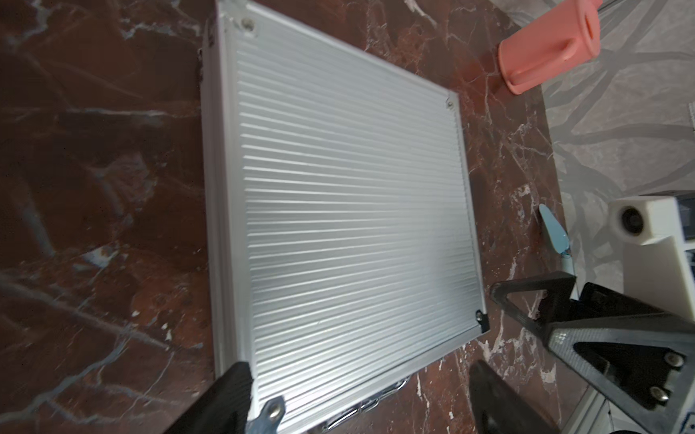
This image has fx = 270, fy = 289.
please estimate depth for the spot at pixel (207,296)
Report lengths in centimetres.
Looks like 16.9 cm.
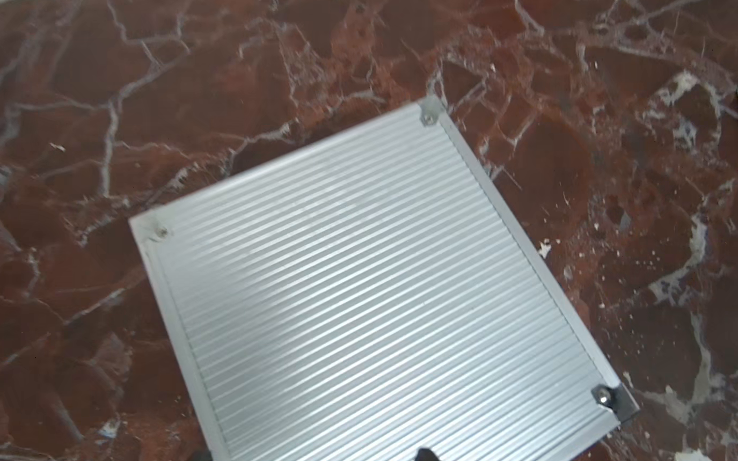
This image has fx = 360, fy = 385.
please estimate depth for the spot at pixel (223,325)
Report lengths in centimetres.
Looks like 21.8 cm.
